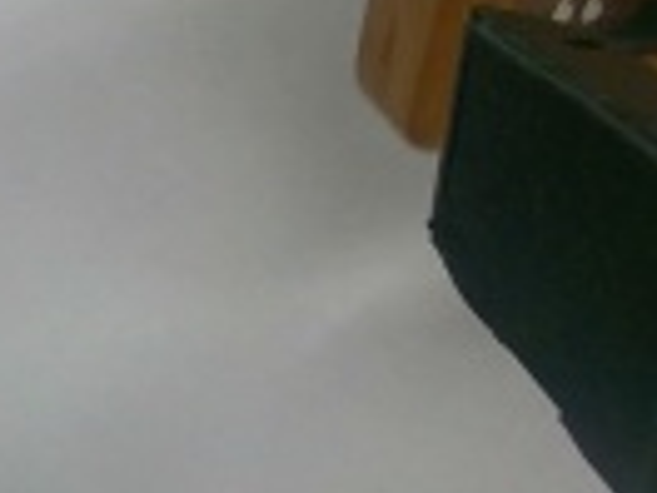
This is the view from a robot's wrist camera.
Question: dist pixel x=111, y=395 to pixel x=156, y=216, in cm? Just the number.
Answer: 4.4

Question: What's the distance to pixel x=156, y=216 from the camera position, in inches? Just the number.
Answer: 8.5

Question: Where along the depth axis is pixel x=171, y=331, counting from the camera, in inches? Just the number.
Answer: 7.8

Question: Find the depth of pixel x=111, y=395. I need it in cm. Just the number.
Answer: 18.5

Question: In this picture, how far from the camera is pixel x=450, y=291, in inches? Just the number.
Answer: 8.7

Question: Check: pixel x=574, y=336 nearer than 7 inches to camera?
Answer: Yes

